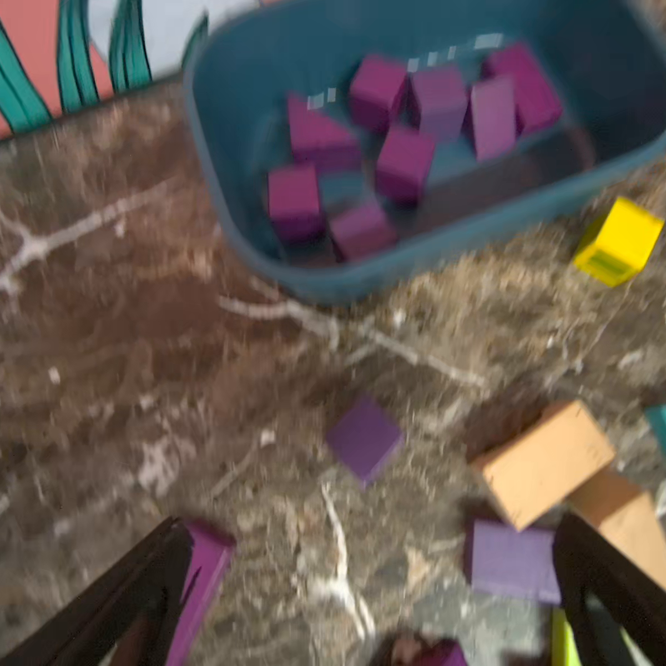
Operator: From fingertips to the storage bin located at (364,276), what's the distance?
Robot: about 4.0 in
